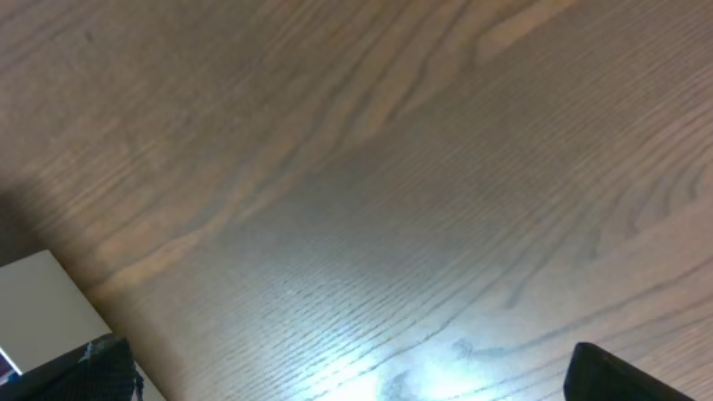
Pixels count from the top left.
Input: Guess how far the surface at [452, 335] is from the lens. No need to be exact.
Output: approximately 0.37 meters
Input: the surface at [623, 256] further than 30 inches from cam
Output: no
